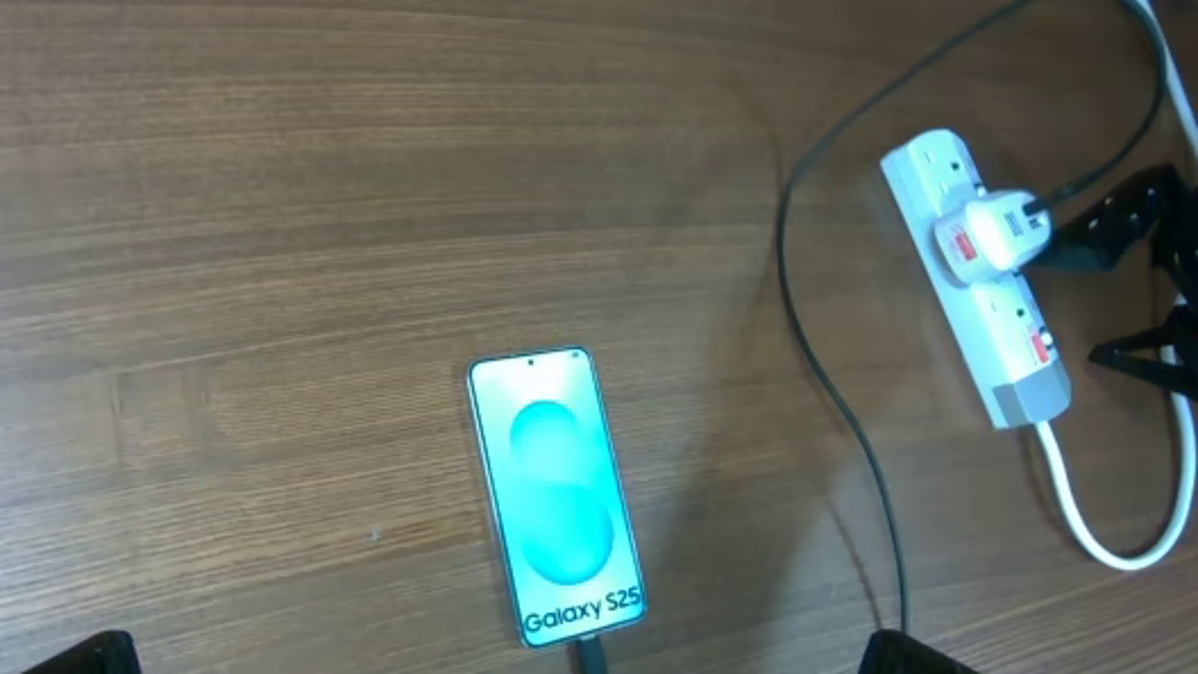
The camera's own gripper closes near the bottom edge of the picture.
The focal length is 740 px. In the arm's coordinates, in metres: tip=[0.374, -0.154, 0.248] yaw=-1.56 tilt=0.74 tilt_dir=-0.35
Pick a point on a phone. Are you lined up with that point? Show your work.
Phone: at (557, 491)
Going straight down, the gripper lands at: (327, 601)
Offset right in the image ≈ 0.111 m
Offset up in the image ≈ 0.056 m
Image right, in the arm's axes = (cos(yaw), sin(yaw)) = (cos(-1.56), sin(-1.56)) = (0.011, -1.000)
Image up, in the arm's axes = (-sin(yaw), cos(yaw)) = (1.000, 0.011)
Move = offset right × image right + offset up × image up = 0.111 × (0.011, -1.000) + 0.056 × (1.000, 0.011) = (0.057, -0.110) m
Goal = tip + move = (0.374, -0.154) + (0.057, -0.110) = (0.431, -0.264) m
Distance to move = √(0.057² + (-0.110)²) = 0.124 m
Lined up (within 0.02 m)? 0.124 ≥ 0.02, so no
